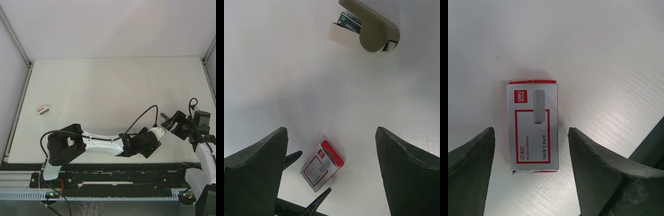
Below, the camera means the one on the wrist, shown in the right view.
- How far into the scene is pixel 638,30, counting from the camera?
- 0.162 meters or so.
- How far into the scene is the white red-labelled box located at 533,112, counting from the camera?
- 0.148 meters or so.
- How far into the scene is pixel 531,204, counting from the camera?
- 0.167 meters or so.
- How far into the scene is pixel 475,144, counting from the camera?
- 0.102 meters or so.
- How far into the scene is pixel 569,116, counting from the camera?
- 0.164 meters or so.
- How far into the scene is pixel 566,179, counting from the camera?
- 0.168 meters or so.
